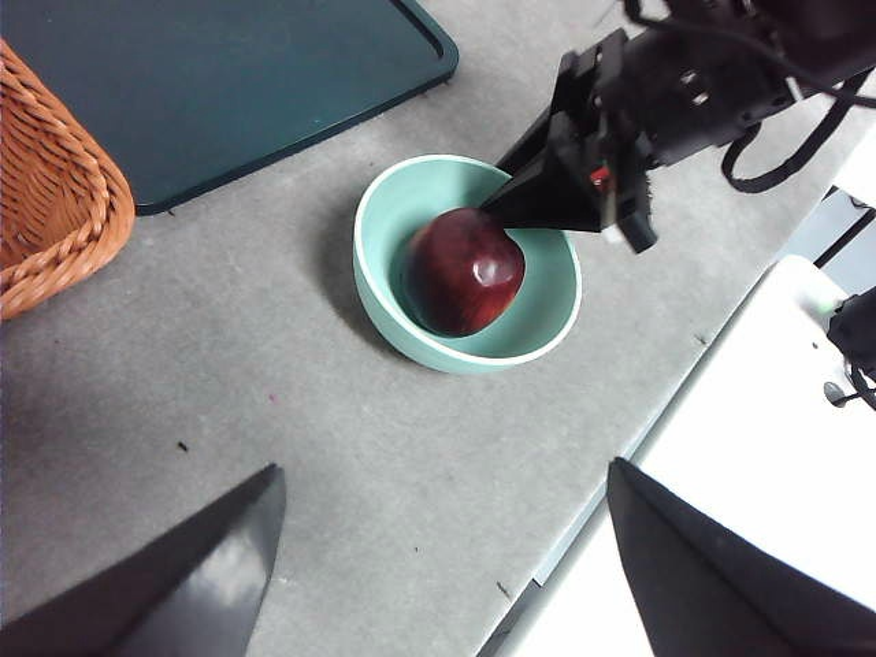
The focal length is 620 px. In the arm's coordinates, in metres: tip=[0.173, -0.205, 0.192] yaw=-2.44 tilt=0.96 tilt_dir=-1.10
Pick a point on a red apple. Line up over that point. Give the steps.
Red apple: at (463, 266)
Going straight down, the gripper lands at: (323, 607)
Gap right in the picture ≈ 0.044 m
Gap up in the picture ≈ 0.149 m
Picture right, in the arm's axes = (cos(yaw), sin(yaw)) = (cos(-2.44), sin(-2.44)) = (-0.764, -0.645)
Picture up, in the arm's axes = (-sin(yaw), cos(yaw)) = (0.645, -0.764)
Move = gap right × picture right + gap up × picture up = 0.044 × (-0.764, -0.645) + 0.149 × (0.645, -0.764) = (0.062, -0.142) m
New position = tip + move = (0.173, -0.205) + (0.062, -0.142) = (0.235, -0.347) m
Length of the move = √(0.062² + (-0.142)²) = 0.155 m
Already lined up (within 0.02 m)? 0.155 ≥ 0.02, so no
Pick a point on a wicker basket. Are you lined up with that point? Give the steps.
Wicker basket: at (65, 195)
Going straight down, the gripper lands at: (323, 607)
Gap right in the picture ≈ -0.128 m
Gap up in the picture ≈ 0.138 m
Picture right, in the arm's axes = (cos(yaw), sin(yaw)) = (cos(-2.44), sin(-2.44)) = (-0.764, -0.645)
Picture up, in the arm's axes = (-sin(yaw), cos(yaw)) = (0.645, -0.764)
Move = gap right × picture right + gap up × picture up = -0.128 × (-0.764, -0.645) + 0.138 × (0.645, -0.764) = (0.187, -0.023) m
New position = tip + move = (0.173, -0.205) + (0.187, -0.023) = (0.360, -0.228) m
Length of the move = √(0.187² + (-0.023)²) = 0.188 m
Lined up (within 0.02 m)? 0.188 ≥ 0.02, so no
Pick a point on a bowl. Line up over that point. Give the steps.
Bowl: at (420, 188)
Going straight down, the gripper lands at: (323, 607)
Gap right in the picture ≈ 0.024 m
Gap up in the picture ≈ 0.208 m
Picture right, in the arm's axes = (cos(yaw), sin(yaw)) = (cos(-2.44), sin(-2.44)) = (-0.764, -0.645)
Picture up, in the arm's axes = (-sin(yaw), cos(yaw)) = (0.645, -0.764)
Move = gap right × picture right + gap up × picture up = 0.024 × (-0.764, -0.645) + 0.208 × (0.645, -0.764) = (0.116, -0.174) m
New position = tip + move = (0.173, -0.205) + (0.116, -0.174) = (0.289, -0.379) m
Length of the move = √(0.116² + (-0.174)²) = 0.209 m
Already lined up (within 0.02 m)? 0.209 ≥ 0.02, so no
